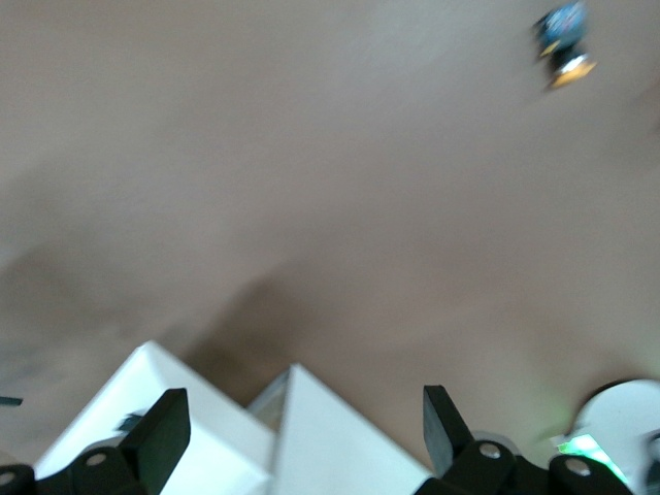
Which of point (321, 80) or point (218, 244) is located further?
point (218, 244)

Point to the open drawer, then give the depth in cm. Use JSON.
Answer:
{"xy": [299, 432], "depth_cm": 45.2}

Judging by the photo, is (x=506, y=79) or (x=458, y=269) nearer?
(x=506, y=79)

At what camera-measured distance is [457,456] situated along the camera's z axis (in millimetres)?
110

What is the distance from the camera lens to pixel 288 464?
390 millimetres

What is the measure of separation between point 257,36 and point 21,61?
28.6 cm

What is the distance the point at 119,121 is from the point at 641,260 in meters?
0.71

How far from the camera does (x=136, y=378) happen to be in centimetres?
42.7

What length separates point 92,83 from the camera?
0.48 meters

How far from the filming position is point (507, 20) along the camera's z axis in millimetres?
458

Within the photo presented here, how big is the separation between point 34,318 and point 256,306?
0.32 metres

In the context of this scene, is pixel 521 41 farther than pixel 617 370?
No

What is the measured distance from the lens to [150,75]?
0.48 metres

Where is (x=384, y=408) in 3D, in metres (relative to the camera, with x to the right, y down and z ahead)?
(0.078, 0.242, 0.603)

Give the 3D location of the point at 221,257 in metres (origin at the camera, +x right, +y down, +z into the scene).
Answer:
(-0.151, 0.011, 0.540)

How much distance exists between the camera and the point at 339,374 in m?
0.59

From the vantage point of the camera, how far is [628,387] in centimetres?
58.5
